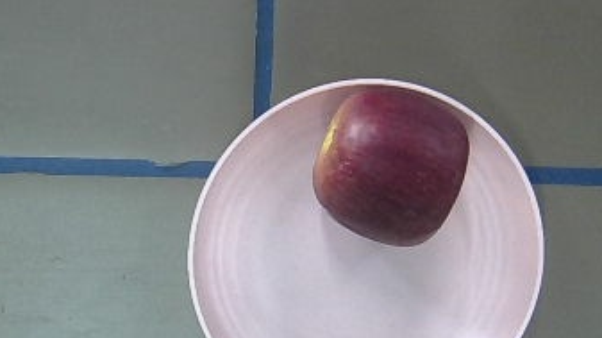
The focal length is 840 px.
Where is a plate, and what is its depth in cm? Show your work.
Pixel: (354, 333)
Edges: (188, 254), (543, 254)
Size in the image = 543 - 188 = 355 px
Real size ≈ 19.8 cm
Depth = focal length * real size / size in the image = 840 * 19.8 / 355 = 46.9 cm
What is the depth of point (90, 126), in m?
0.482
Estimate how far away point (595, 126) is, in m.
0.478
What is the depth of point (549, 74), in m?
0.473
